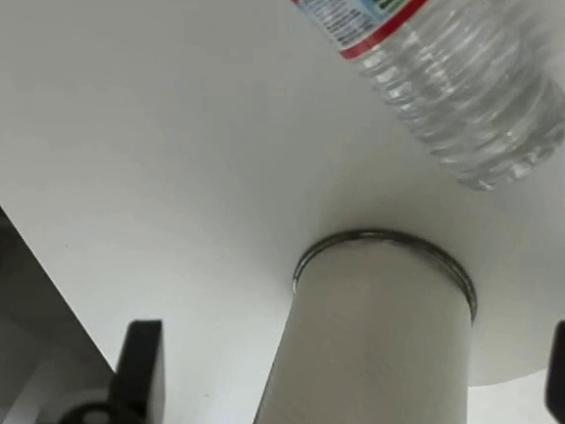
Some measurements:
Prompt: Looking at this photo, is the spot at (350, 34) or the spot at (439, 210) farther from where the picture was taken?
Response: spot at (439, 210)

Prompt: The spot at (521, 100) and the spot at (231, 136): which one is nearer to the camera?
Response: spot at (521, 100)

Prompt: Which lies at a shorter distance from the camera: the paper towel roll at (377, 389) or the spot at (453, 254)?
Response: paper towel roll at (377, 389)

Prompt: At what distance from the camera does the spot at (400, 166) appear? (in m) Number only.
Response: 0.442

Prompt: What's the distance from my viewpoint to the spot at (253, 401)? (in m) Number only.
Response: 0.645

Prompt: What distance separates the spot at (521, 100) from the paper towel roll at (377, 389)? (in m) Number only.
Response: 0.168

Prompt: What's the 3D distance the spot at (400, 166) to the spot at (253, 401)? (in m) Number only.
Response: 0.301

